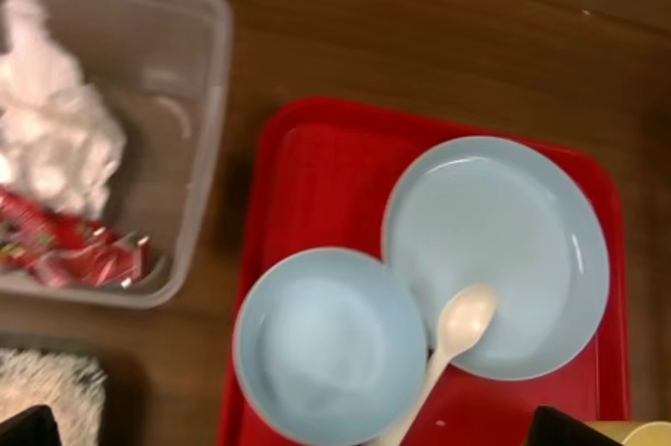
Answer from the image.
- At which pixel can you see any bowls, and how far away, in millimeters?
= column 329, row 345, 333 millimeters
